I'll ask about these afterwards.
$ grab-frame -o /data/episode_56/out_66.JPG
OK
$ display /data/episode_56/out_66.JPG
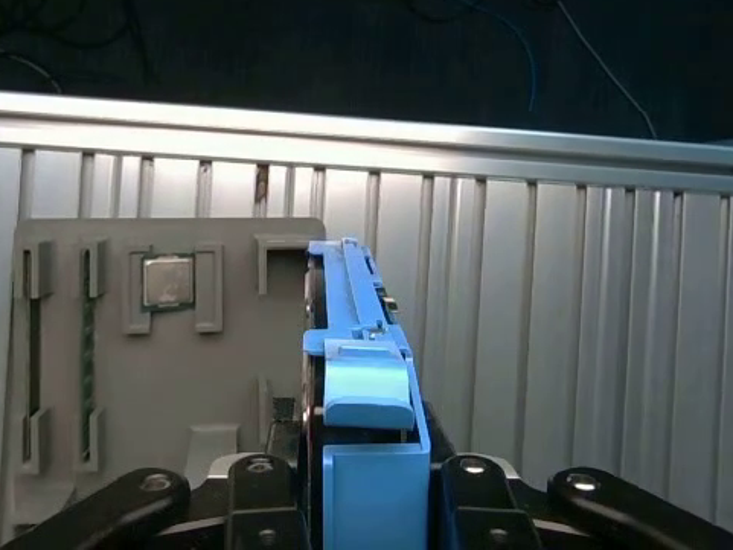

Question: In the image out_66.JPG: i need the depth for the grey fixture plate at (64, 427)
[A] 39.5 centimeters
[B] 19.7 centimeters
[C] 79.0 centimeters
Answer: [A]

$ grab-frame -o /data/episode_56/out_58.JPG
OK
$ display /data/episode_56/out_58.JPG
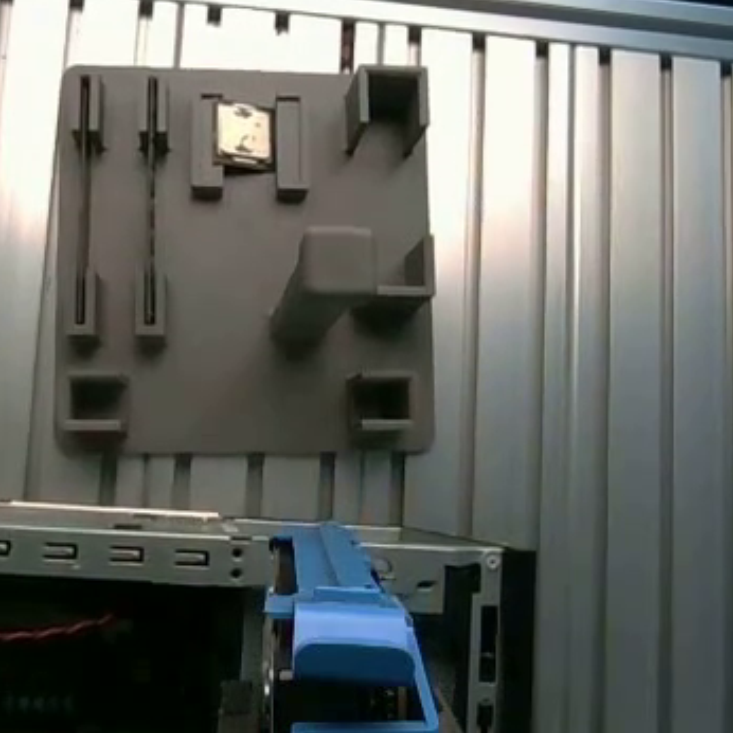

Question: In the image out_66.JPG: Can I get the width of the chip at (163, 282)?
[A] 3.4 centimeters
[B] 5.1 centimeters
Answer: [A]

